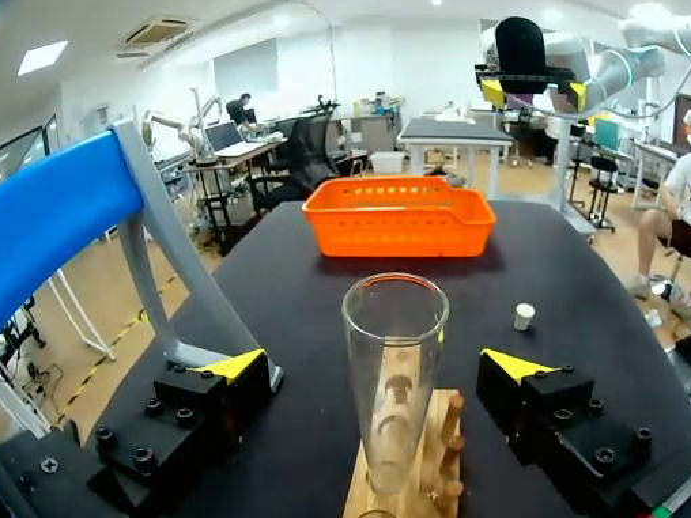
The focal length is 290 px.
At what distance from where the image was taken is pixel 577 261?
36.8 centimetres

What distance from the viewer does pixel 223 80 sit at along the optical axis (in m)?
4.814

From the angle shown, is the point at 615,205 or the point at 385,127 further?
the point at 385,127

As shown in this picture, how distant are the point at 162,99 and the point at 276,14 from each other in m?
2.664

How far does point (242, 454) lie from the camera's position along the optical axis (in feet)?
0.674

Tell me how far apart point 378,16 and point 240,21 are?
233.1 cm

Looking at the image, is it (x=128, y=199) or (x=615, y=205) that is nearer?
(x=128, y=199)

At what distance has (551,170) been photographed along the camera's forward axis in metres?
3.275

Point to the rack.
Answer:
(401, 506)

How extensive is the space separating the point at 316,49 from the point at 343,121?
192.6cm

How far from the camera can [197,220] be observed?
264.7cm

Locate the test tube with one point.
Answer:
(392,370)

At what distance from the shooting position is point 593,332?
247 millimetres

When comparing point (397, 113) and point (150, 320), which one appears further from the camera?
point (397, 113)

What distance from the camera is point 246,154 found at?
186.0 centimetres

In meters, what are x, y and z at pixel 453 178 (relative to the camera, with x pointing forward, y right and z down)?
(2.173, 0.874, -0.654)

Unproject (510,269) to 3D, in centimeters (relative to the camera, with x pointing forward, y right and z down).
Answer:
(38.2, 24.6, 1.8)

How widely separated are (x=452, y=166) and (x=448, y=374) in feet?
12.097

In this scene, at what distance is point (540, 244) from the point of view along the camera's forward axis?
0.428m
